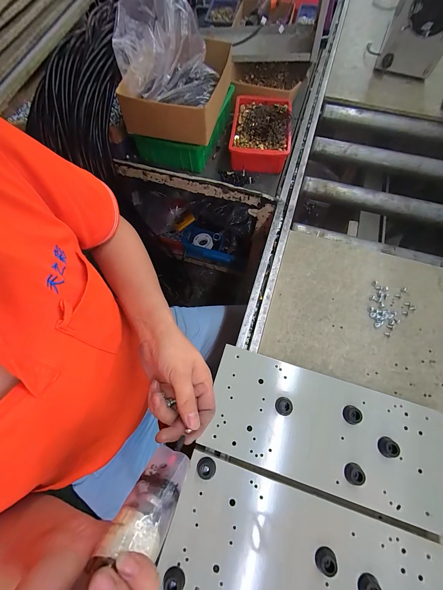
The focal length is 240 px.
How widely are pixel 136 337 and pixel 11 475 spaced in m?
0.20

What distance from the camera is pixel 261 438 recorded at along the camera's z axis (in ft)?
1.13

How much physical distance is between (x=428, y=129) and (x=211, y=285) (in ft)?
3.08

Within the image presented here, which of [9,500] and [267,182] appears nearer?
[9,500]

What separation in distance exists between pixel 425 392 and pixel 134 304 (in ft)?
1.59

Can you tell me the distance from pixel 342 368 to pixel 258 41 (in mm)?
937

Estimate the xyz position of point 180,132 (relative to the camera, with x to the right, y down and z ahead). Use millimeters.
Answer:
(-78, -312, 459)

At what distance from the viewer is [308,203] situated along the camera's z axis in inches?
50.32

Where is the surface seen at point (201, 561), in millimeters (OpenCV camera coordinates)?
(-25, 328, 296)

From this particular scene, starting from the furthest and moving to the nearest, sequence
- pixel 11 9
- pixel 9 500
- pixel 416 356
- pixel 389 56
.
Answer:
pixel 389 56 > pixel 11 9 > pixel 416 356 > pixel 9 500

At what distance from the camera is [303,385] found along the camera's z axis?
1.222ft

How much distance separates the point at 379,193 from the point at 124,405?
0.70 metres

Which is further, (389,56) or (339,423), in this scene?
(389,56)

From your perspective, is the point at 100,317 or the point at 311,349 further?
the point at 311,349

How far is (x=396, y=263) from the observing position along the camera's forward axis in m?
0.49

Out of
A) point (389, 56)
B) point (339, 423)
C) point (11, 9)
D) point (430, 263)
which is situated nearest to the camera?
point (339, 423)

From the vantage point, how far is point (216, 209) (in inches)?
33.77

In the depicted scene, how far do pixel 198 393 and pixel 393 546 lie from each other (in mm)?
308

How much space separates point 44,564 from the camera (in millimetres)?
167

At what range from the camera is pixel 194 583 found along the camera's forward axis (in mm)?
288

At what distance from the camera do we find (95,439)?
34.0cm

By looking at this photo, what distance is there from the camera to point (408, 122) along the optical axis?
696mm

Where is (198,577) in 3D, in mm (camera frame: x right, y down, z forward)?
(-28, 342, 290)
